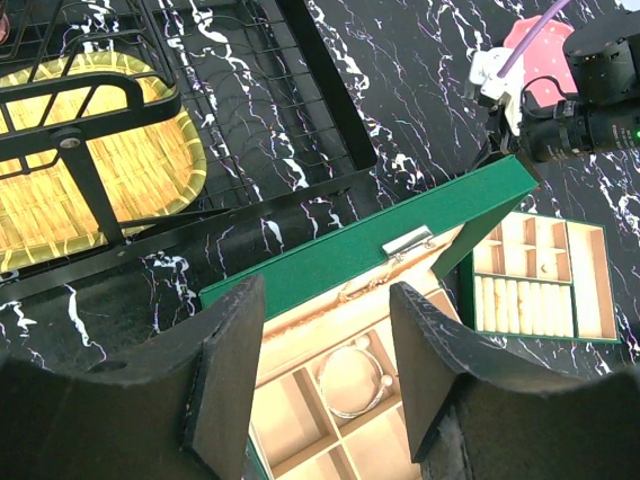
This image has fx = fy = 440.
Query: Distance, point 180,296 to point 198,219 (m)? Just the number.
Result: 0.089
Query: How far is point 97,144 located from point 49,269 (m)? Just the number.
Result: 0.119
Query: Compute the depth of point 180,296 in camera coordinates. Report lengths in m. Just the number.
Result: 0.421
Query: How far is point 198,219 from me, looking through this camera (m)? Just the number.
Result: 0.377
